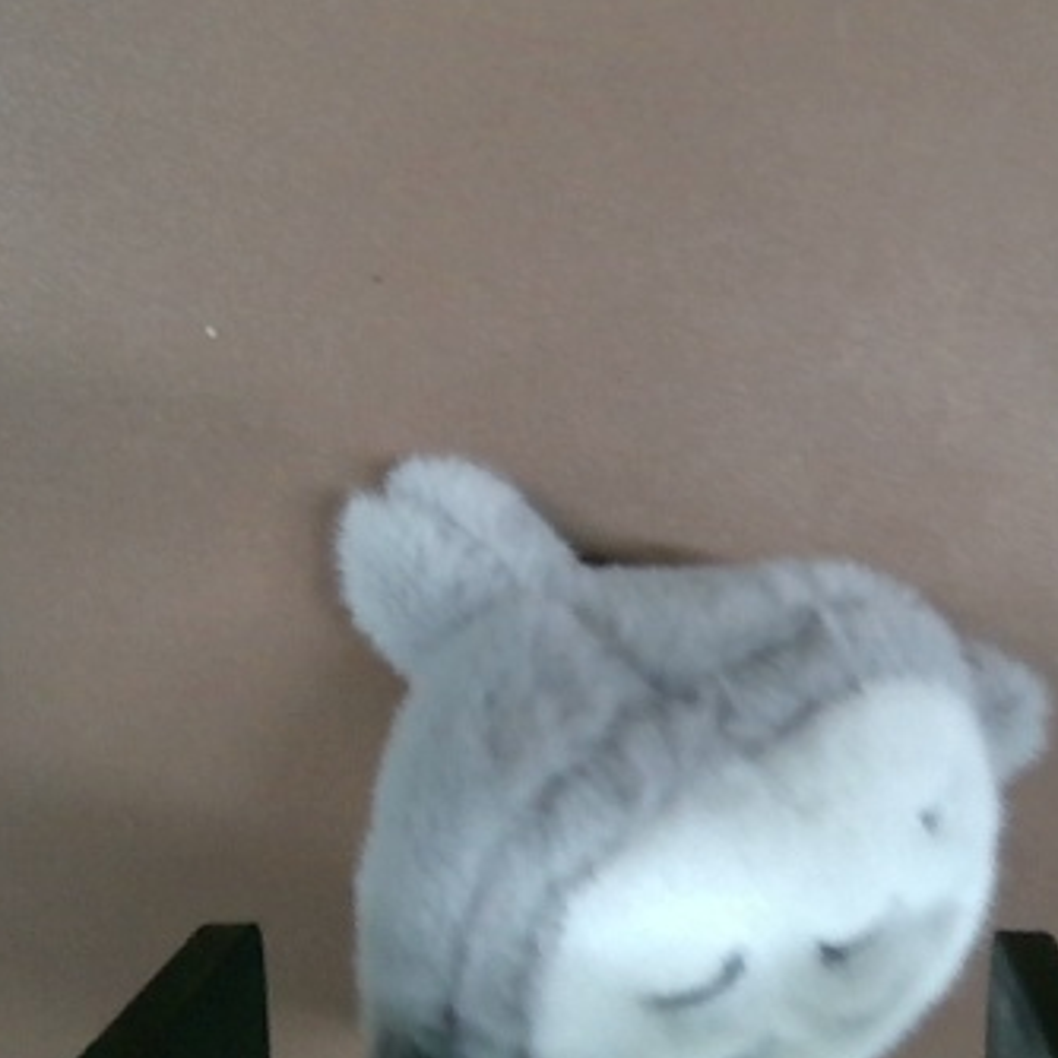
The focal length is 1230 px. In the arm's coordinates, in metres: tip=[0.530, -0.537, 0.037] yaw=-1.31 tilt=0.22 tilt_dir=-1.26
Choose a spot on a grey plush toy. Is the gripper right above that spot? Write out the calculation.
Grey plush toy: at (676, 872)
Going straight down, the gripper lands at: (626, 1000)
Gap right in the picture ≈ 0.004 m
Gap up in the picture ≈ 0.025 m
Picture right, in the arm's axes = (cos(yaw), sin(yaw)) = (cos(-1.31), sin(-1.31)) = (0.258, -0.966)
Picture up, in the arm's axes = (-sin(yaw), cos(yaw)) = (0.966, 0.258)
Move = gap right × picture right + gap up × picture up = 0.004 × (0.258, -0.966) + 0.025 × (0.966, 0.258) = (0.025, 0.003) m
Target = tip + move = (0.530, -0.537) + (0.025, 0.003) = (0.555, -0.534) m
Distance to move = √(0.025² + 0.003²) = 0.025 m
Lined up (within 0.02 m)? 0.025 ≥ 0.02, so no
